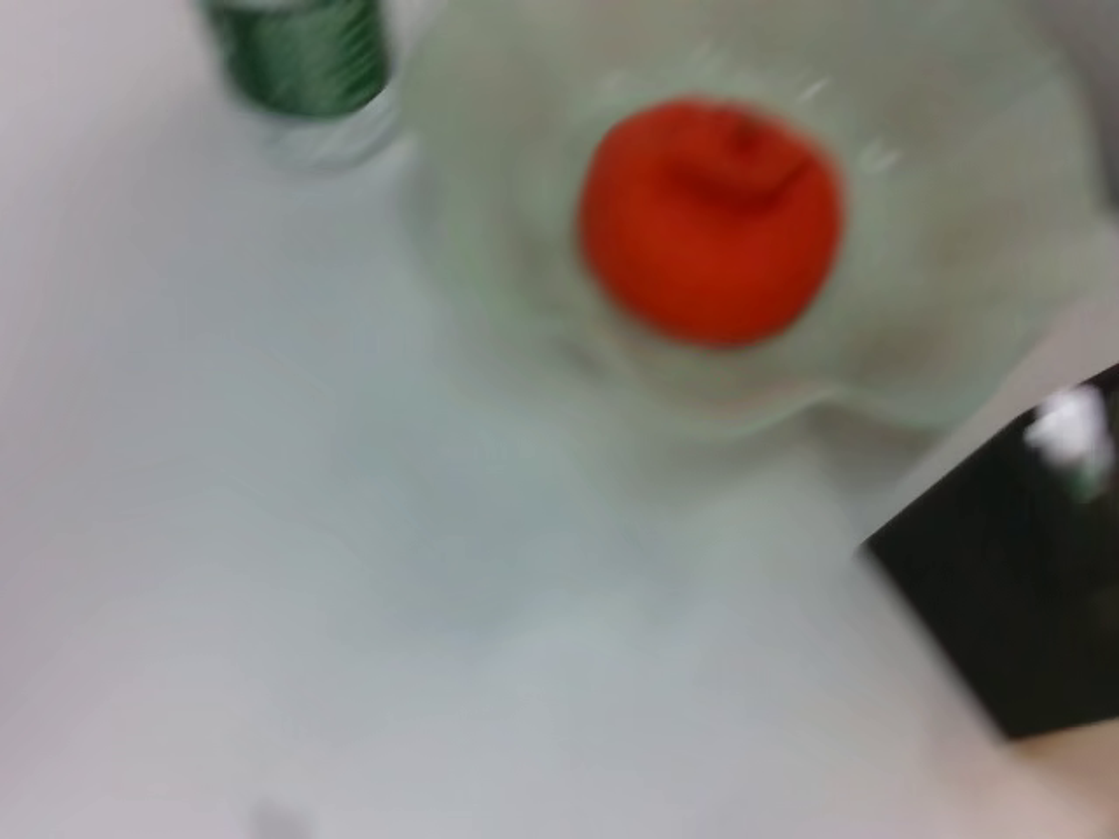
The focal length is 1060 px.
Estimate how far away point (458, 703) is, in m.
0.31
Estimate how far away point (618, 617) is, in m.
0.32
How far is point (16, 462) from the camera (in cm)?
32.9
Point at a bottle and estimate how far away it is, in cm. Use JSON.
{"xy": [308, 62], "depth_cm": 31.9}
